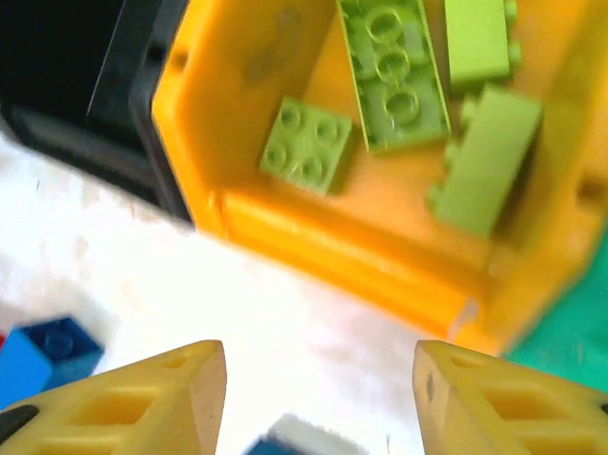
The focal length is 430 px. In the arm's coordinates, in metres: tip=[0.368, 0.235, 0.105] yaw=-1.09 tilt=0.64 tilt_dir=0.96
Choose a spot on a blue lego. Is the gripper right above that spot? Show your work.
Blue lego: at (41, 358)
Going straight down, the gripper lands at: (374, 318)
Offset right in the image ≈ -0.157 m
Offset up in the image ≈ -0.026 m
Image right, in the arm's axes = (cos(yaw), sin(yaw)) = (cos(-1.09), sin(-1.09)) = (0.462, -0.887)
Image up, in the arm's axes = (-sin(yaw), cos(yaw)) = (0.887, 0.462)
Move = offset right · image right + offset up · image up = -0.157 · (0.462, -0.887) + (-0.026) · (0.887, 0.462) = (-0.096, 0.127) m
Target = tip + move = (0.368, 0.235) + (-0.096, 0.127) = (0.272, 0.362) m
Length of the move = √((-0.096)² + 0.127²) = 0.159 m
Lined up (within 0.02 m)? 0.159 ≥ 0.02, so no
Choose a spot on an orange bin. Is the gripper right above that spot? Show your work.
Orange bin: at (258, 40)
Going straight down, the gripper lands at: (374, 318)
Offset right in the image ≈ -0.033 m
Offset up in the image ≈ 0.095 m
Image right, in the arm's axes = (cos(yaw), sin(yaw)) = (cos(-1.09), sin(-1.09)) = (0.462, -0.887)
Image up, in the arm's axes = (-sin(yaw), cos(yaw)) = (0.887, 0.462)
Move = offset right · image right + offset up · image up = -0.033 · (0.462, -0.887) + 0.095 · (0.887, 0.462) = (0.069, 0.073) m
Target = tip + move = (0.368, 0.235) + (0.069, 0.073) = (0.437, 0.308) m
Length of the move = √(0.069² + 0.073²) = 0.100 m
Lined up (within 0.02 m)? 0.100 ≥ 0.02, so no
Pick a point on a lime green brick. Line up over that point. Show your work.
Lime green brick: at (501, 121)
Going straight down, the gripper lands at: (374, 318)
Offset right in the image ≈ 0.045 m
Offset up in the image ≈ 0.066 m
Image right, in the arm's axes = (cos(yaw), sin(yaw)) = (cos(-1.09), sin(-1.09)) = (0.462, -0.887)
Image up, in the arm's axes = (-sin(yaw), cos(yaw)) = (0.887, 0.462)
Move = offset right · image right + offset up · image up = 0.045 · (0.462, -0.887) + 0.066 · (0.887, 0.462) = (0.079, -0.009) m
Target = tip + move = (0.368, 0.235) + (0.079, -0.009) = (0.447, 0.226) m
Length of the move = √(0.079² + (-0.009)²) = 0.080 m
Lined up before moving (within 0.02 m)? 0.080 ≥ 0.02, so no
